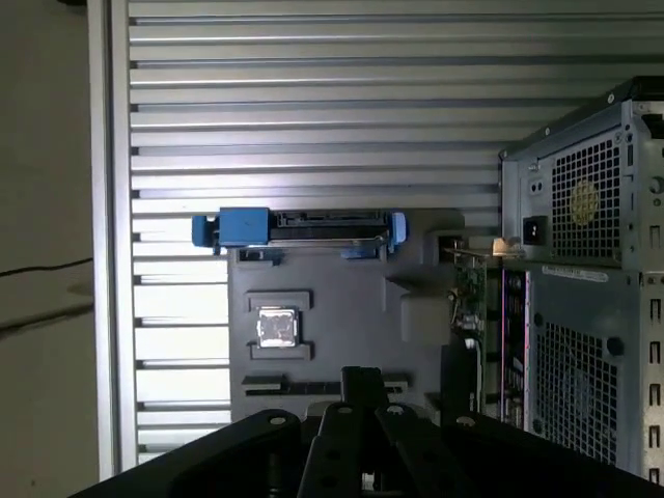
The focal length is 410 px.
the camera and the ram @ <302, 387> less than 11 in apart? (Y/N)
N.

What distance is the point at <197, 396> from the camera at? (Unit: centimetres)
37.9 cm.

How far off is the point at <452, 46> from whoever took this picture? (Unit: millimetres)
377 mm.

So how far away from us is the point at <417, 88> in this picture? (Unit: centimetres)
37.7 cm.

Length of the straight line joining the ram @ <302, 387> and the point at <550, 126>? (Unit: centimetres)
28.9 cm.

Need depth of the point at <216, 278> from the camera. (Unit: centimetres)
37.8 cm.

